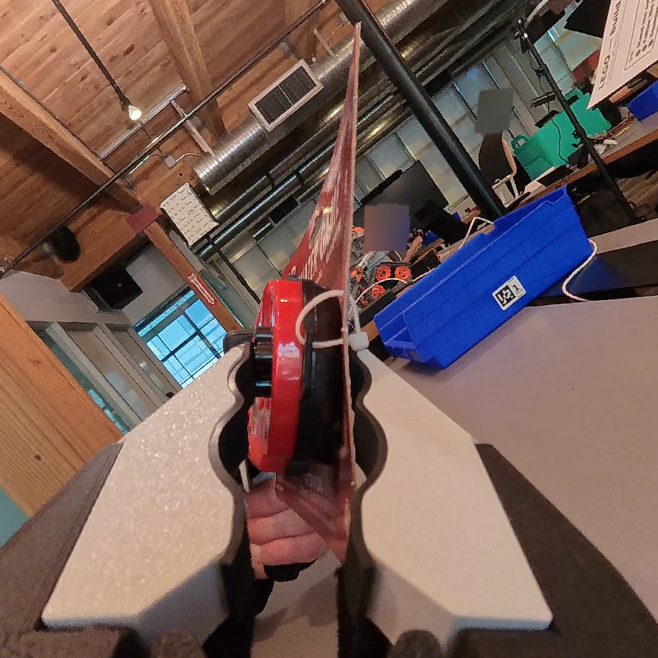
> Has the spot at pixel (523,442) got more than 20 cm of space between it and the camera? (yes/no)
yes
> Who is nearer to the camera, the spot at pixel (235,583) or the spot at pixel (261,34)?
the spot at pixel (235,583)
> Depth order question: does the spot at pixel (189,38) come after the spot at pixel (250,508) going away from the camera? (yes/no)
yes
